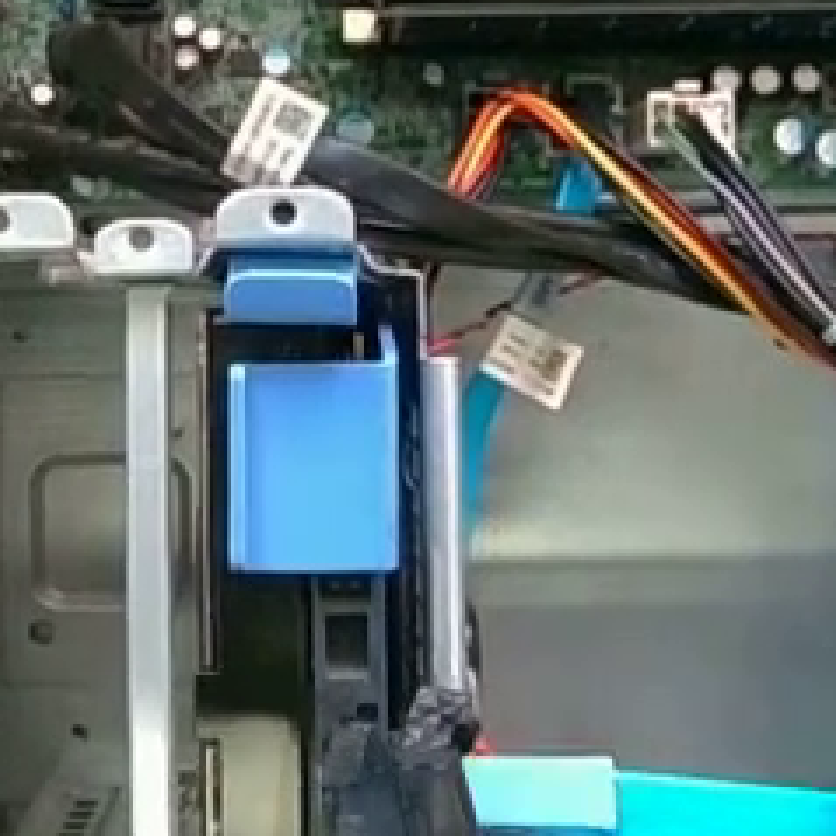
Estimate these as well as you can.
How wide does the blue plastic latch @ <313, 421> measure? -> 2.1 centimetres
Tell me the distance from the camera to the blue plastic latch @ <313, 421>. -> 17.2 centimetres
